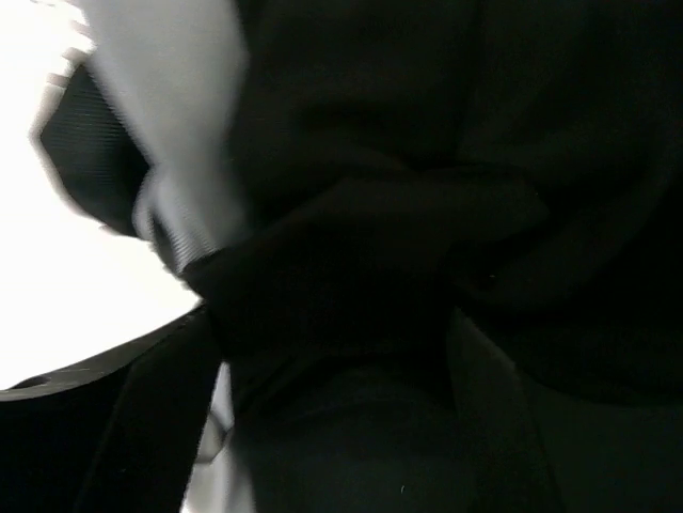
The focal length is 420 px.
Along the approach vector, what's the offset from the TCP to the clothing @ (428, 161)?
1.2cm.

Identify whether the clothing @ (428, 161) is left or right of the gripper in the image.
Right.

